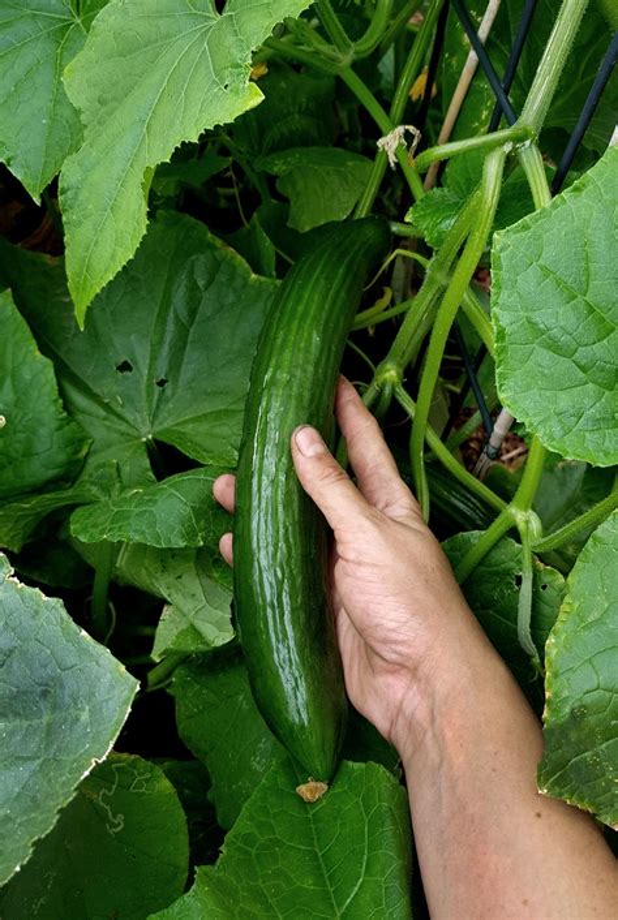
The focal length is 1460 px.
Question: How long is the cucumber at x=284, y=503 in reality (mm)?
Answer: 245 mm

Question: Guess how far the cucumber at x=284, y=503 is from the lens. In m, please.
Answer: 0.66 m

